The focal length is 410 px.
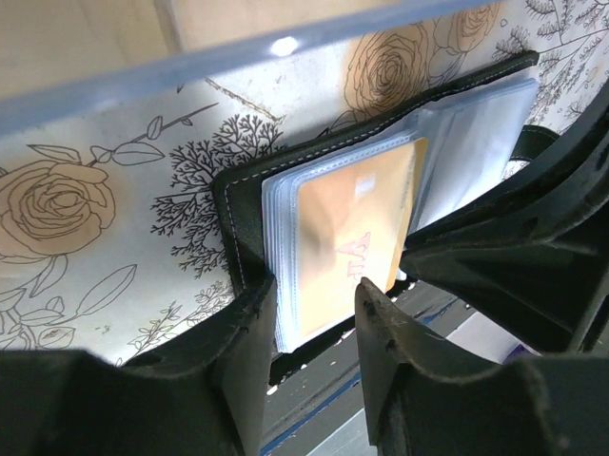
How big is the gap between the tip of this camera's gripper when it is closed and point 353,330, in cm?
9.1

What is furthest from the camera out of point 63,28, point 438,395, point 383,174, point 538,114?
point 538,114

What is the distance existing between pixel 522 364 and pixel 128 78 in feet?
0.297

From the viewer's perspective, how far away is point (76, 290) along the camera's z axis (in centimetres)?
11.0

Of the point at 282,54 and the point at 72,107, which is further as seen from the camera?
the point at 282,54

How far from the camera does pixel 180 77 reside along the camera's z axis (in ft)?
0.313

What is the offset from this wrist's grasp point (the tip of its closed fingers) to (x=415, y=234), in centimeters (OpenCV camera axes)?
(4.8, -1.7, 3.7)

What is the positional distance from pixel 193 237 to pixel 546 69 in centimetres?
18.7

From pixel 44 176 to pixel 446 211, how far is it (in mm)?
161

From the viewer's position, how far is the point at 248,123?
113 millimetres

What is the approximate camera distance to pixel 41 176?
0.295 feet

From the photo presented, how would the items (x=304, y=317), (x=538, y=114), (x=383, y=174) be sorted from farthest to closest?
(x=538, y=114) → (x=304, y=317) → (x=383, y=174)

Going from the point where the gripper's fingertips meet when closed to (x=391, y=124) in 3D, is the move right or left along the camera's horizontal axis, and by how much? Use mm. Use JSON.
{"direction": "right", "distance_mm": 27}

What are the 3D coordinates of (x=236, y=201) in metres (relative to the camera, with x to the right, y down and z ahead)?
(-0.020, -0.008, 0.120)

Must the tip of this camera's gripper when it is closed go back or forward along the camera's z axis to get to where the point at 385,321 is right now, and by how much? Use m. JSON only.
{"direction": "back", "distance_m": 0.053}

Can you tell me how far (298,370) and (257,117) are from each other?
14.9cm

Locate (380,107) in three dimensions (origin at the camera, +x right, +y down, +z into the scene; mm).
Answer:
(26, -42, 141)

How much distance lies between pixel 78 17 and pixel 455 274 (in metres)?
0.152

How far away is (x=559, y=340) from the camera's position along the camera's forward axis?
5.85 inches

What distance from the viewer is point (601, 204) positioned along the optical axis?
0.307 ft

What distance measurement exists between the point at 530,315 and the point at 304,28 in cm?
13.4

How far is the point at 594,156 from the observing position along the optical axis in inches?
4.11

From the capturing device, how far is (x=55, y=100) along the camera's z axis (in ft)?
0.274

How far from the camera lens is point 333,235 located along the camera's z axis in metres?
0.145

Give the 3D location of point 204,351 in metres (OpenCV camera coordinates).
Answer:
(-0.019, 0.024, 0.078)

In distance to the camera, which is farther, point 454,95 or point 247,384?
point 454,95

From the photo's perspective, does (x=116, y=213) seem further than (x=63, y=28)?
Yes
